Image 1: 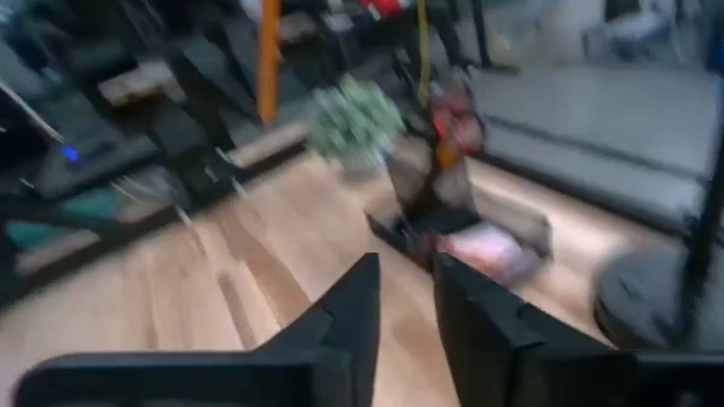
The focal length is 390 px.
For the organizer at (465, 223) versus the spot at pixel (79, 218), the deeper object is the spot at pixel (79, 218).
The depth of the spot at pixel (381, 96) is 61.1 centimeters.
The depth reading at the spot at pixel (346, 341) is 6.0 centimeters.
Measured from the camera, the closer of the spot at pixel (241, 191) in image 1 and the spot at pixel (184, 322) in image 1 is the spot at pixel (184, 322) in image 1.
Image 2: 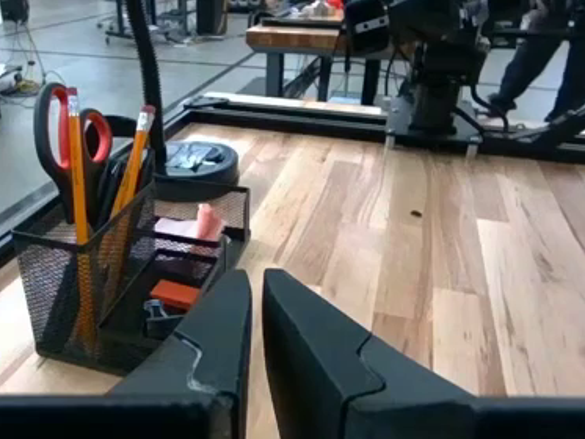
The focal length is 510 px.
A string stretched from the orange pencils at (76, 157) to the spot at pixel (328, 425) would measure 30.7 centimeters.
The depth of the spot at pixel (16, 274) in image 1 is 67.7 centimeters.
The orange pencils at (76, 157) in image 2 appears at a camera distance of 32.6 centimeters.
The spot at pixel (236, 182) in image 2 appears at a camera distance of 60.2 centimeters.
